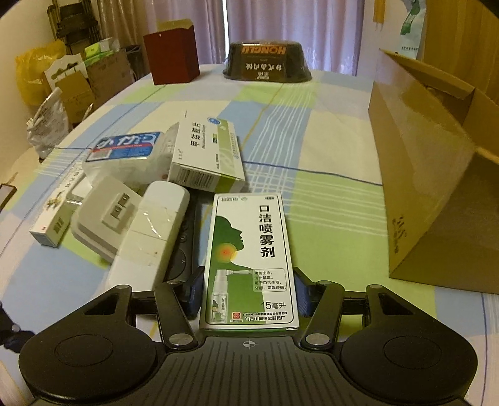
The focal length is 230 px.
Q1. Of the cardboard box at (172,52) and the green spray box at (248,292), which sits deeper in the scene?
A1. The cardboard box

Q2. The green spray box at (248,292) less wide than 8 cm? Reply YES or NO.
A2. YES

